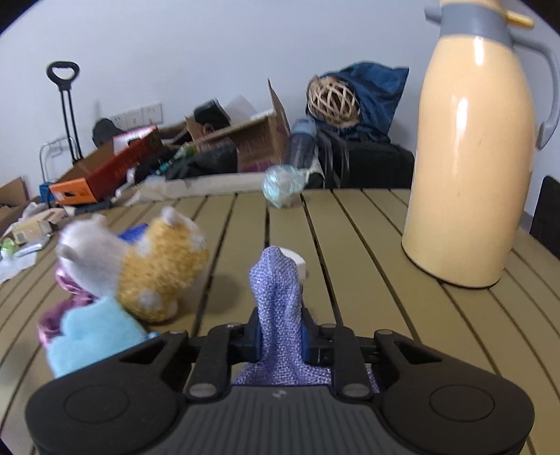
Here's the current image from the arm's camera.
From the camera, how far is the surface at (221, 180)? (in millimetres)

510 millimetres.

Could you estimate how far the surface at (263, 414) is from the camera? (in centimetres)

4.8 centimetres.

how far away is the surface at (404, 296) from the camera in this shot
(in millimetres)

225 millimetres.

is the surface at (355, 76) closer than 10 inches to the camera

No.

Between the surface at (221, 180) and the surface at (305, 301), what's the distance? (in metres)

0.370 metres.

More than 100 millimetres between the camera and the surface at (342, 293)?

Yes.

